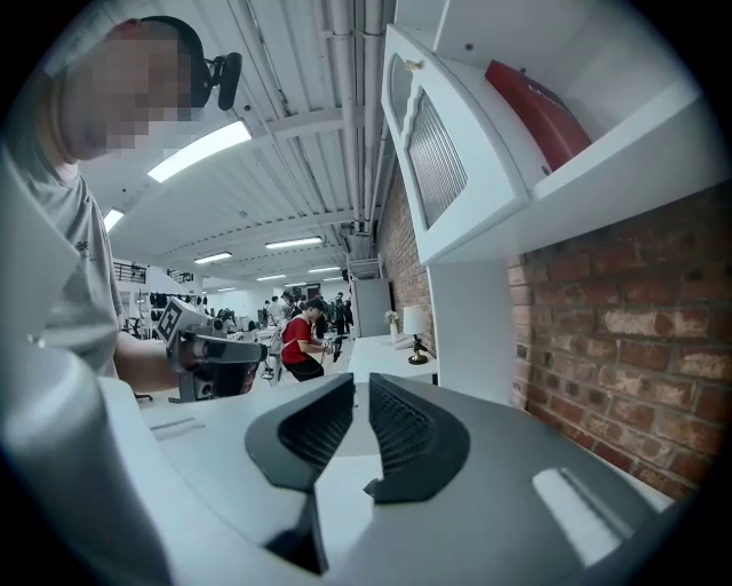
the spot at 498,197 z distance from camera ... 13 cm
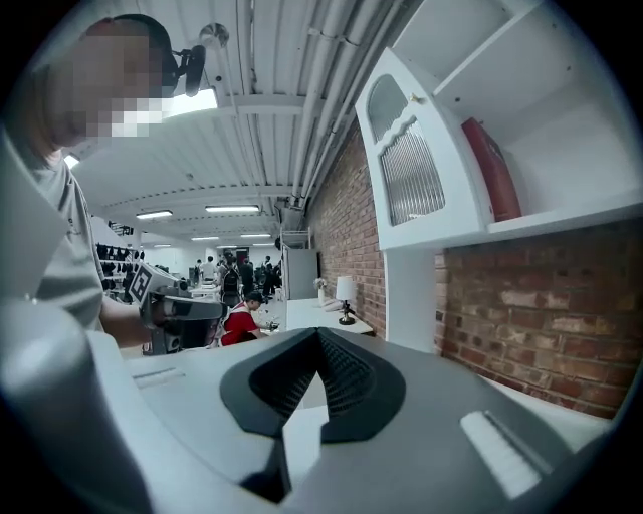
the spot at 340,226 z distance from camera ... 167 cm
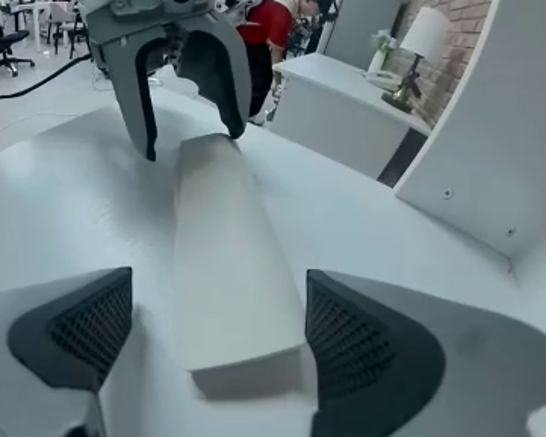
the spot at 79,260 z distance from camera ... 11 cm
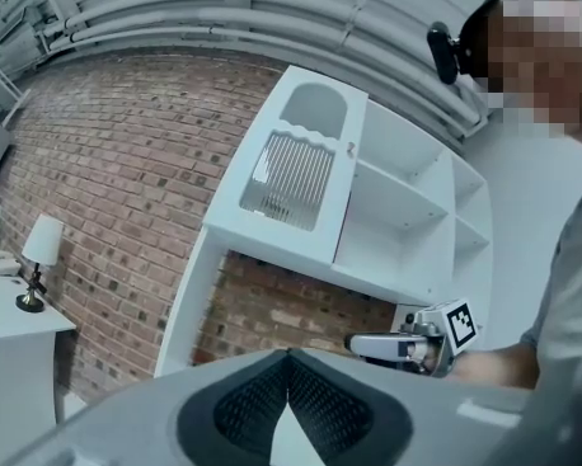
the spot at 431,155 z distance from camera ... 71 cm
